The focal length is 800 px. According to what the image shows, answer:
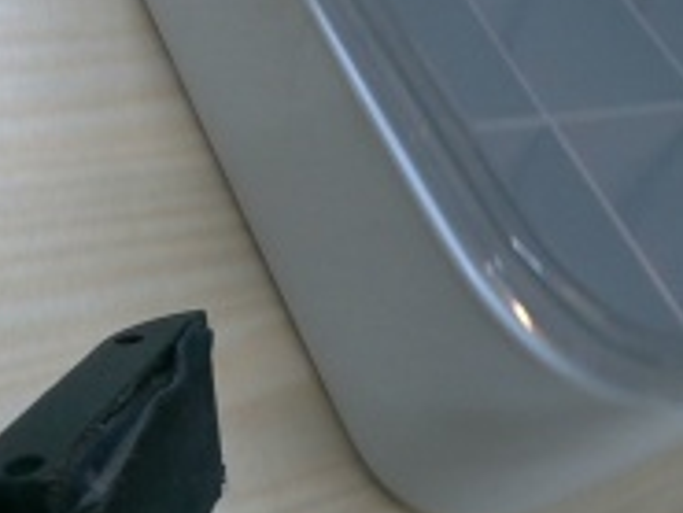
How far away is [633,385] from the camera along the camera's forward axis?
12.3 centimetres

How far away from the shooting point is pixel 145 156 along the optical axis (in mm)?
217

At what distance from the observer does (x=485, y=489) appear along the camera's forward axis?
6.34 inches

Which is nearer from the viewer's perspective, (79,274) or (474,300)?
(474,300)

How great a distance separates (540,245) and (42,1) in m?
0.173

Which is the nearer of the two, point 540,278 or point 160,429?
point 160,429

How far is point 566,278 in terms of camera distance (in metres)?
0.125

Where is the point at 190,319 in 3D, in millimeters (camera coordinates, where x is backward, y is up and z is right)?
(-94, -7, -17)

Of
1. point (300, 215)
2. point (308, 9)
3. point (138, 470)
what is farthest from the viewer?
point (300, 215)

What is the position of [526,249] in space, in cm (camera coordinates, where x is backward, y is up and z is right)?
(-12.6, 0.1, 3.0)

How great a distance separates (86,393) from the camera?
0.262 ft

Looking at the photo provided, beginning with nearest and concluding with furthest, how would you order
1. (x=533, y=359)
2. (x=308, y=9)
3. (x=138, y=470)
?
(x=138, y=470), (x=533, y=359), (x=308, y=9)

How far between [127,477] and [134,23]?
0.193 metres

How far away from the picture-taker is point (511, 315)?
4.86 inches

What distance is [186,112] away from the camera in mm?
231

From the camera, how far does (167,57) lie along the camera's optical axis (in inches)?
9.48

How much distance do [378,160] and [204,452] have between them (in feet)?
0.227

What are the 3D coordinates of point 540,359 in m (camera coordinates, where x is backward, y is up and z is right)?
(-0.123, -0.016, 0.031)

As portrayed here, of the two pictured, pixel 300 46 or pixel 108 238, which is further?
pixel 108 238

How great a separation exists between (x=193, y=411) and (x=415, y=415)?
0.074 meters

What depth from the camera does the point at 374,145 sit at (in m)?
0.145

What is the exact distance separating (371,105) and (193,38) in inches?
3.46

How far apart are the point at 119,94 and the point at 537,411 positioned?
14.8 cm
